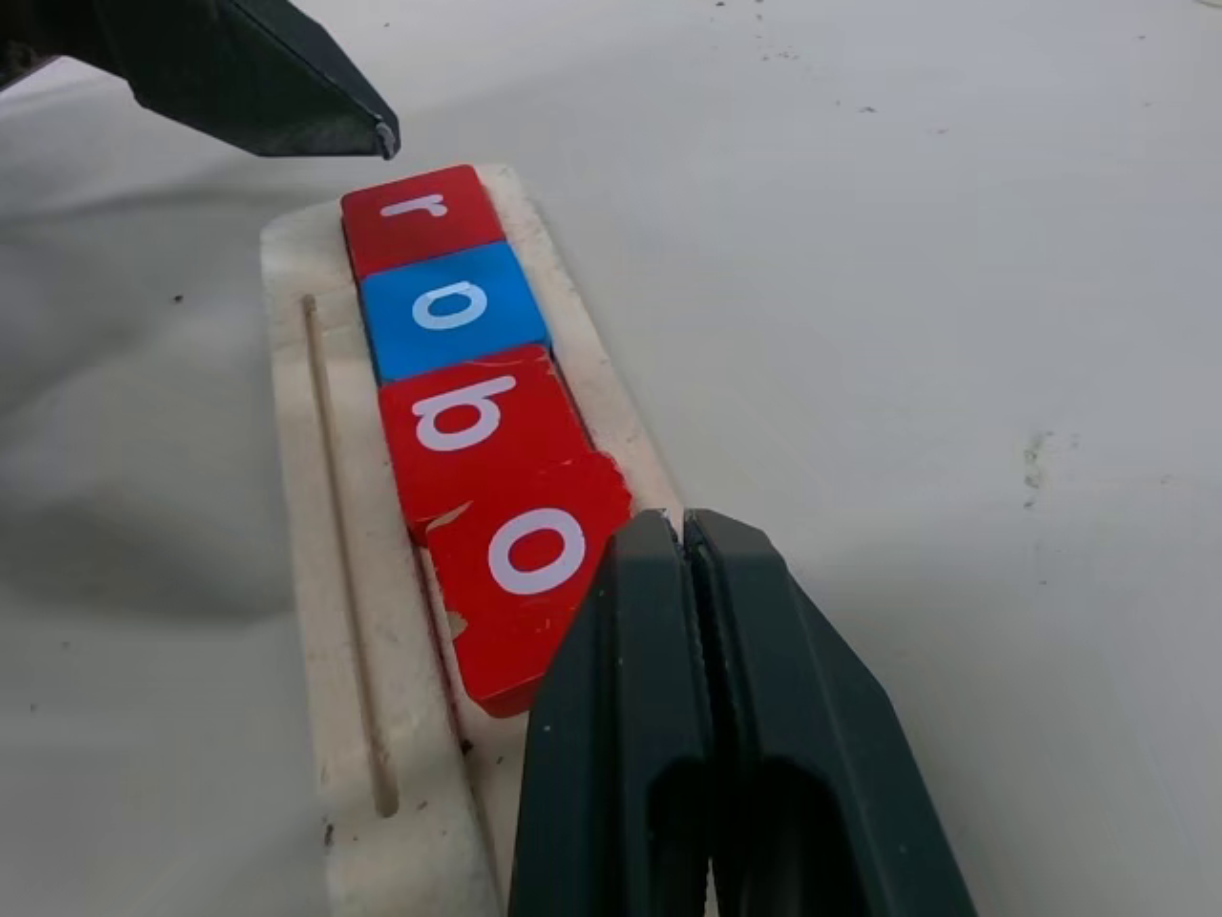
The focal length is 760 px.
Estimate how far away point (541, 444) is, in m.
0.123
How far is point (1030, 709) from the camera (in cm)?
10.2
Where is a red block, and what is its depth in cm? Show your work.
Pixel: (430, 214)
Opposite edges: (348, 238), (488, 199)
Span in the image = sqrt((488 - 348)^2 + (238 - 199)^2) = 145 px
Real span: about 3.2 cm
Depth = focal length * real span / span in the image = 760 * 3.2 / 145 = 16.8 cm
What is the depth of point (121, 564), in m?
0.127
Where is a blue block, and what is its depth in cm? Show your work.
Pixel: (461, 306)
Opposite edges: (369, 330), (530, 291)
Span in the image = sqrt((530 - 369)^2 + (330 - 291)^2) = 166 px
Real span: about 3.2 cm
Depth = focal length * real span / span in the image = 760 * 3.2 / 166 = 14.7 cm
